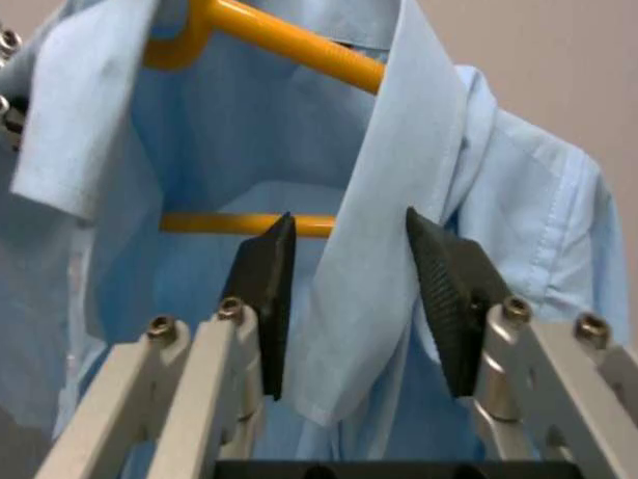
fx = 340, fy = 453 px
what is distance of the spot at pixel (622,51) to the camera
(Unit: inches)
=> About 18.2 in.
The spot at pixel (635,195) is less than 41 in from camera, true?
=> Yes.
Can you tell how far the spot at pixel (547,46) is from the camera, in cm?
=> About 49.0 cm.
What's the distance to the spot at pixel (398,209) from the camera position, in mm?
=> About 137 mm.
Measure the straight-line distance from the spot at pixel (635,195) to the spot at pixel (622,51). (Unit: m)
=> About 0.161 m.
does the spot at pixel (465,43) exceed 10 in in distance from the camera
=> Yes.
